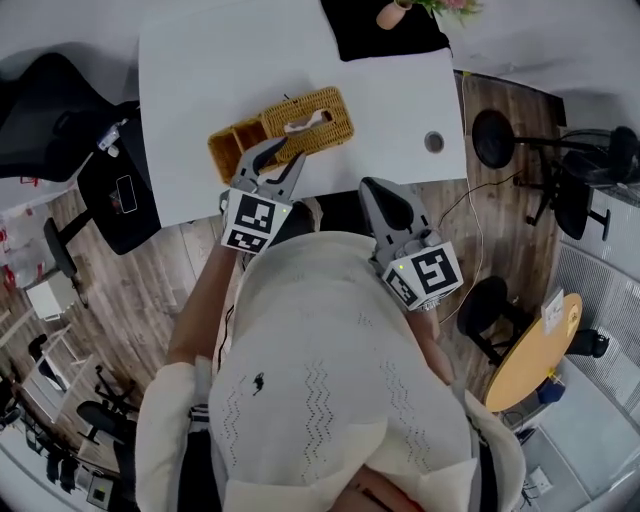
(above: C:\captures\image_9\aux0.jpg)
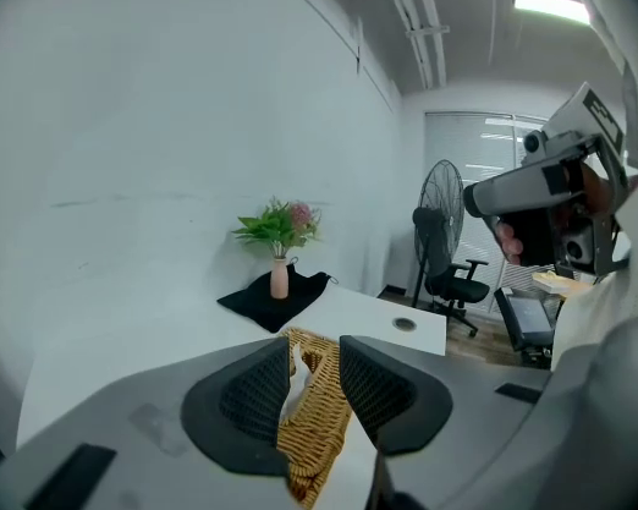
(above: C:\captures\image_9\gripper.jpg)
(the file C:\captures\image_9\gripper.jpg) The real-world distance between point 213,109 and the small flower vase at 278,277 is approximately 523mm.
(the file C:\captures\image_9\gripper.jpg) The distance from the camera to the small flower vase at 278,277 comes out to 553mm.
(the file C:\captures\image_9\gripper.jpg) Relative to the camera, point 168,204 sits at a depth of 352mm.
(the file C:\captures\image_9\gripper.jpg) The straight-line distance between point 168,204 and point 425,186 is 1240mm.
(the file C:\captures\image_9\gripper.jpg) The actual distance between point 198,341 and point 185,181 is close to 381mm.
